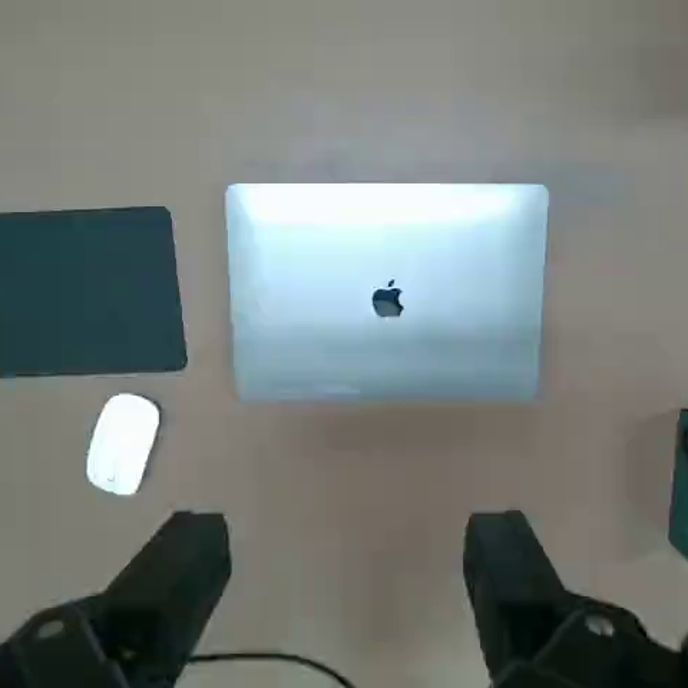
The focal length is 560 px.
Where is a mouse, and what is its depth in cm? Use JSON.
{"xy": [122, 443], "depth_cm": 56.8}
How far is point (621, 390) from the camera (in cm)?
57.3
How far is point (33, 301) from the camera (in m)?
0.547
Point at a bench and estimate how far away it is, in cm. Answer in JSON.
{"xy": [354, 86], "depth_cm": 51.2}
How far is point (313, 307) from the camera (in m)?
0.543
